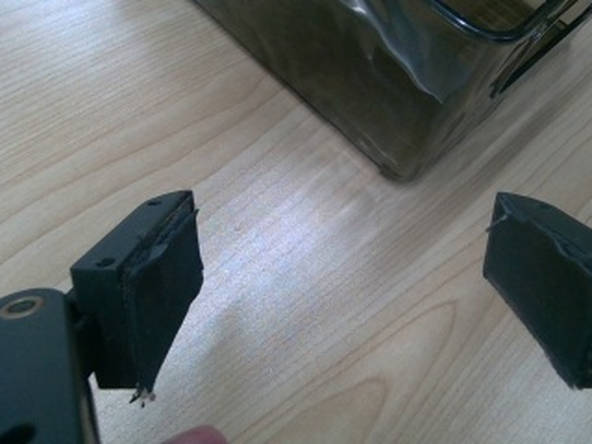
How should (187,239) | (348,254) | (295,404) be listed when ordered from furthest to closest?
1. (348,254)
2. (295,404)
3. (187,239)

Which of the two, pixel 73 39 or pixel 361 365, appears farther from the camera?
pixel 73 39

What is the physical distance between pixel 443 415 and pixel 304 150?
0.112 m

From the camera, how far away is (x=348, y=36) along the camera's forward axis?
132 mm

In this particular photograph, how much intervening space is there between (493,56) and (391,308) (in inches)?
3.44

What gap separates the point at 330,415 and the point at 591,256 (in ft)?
0.302

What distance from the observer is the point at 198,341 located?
0.136 metres

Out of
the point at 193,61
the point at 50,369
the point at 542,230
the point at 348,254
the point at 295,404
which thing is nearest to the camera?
the point at 50,369

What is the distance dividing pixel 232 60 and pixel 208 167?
2.30 inches

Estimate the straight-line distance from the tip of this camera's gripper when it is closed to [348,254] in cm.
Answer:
4.8

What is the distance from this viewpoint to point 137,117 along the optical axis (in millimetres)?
171

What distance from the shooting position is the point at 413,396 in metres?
0.132

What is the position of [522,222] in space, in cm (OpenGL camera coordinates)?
(5.1, 0.0, -8.7)

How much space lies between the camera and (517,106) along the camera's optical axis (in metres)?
0.187

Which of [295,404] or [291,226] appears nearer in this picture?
[295,404]

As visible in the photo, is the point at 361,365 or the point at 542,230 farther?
the point at 361,365

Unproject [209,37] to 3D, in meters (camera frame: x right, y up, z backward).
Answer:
(-0.040, 0.087, -0.192)

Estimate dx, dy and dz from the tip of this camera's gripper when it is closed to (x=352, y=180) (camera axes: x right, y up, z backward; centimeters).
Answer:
(1.3, 1.3, -5.8)

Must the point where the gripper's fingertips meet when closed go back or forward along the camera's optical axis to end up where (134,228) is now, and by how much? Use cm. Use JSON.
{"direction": "back", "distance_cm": 2.1}

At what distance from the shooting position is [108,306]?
0.073 meters

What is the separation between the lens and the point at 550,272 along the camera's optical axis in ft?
0.254

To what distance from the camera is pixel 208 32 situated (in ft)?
0.635

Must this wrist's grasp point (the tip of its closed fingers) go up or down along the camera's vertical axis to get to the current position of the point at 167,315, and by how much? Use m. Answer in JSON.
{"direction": "down", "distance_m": 0.025}

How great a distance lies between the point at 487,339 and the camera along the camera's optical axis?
0.141m

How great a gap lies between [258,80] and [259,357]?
12.0 centimetres

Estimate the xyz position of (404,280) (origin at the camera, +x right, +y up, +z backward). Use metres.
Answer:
(0.041, -0.022, -0.149)

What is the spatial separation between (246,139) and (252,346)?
0.084m
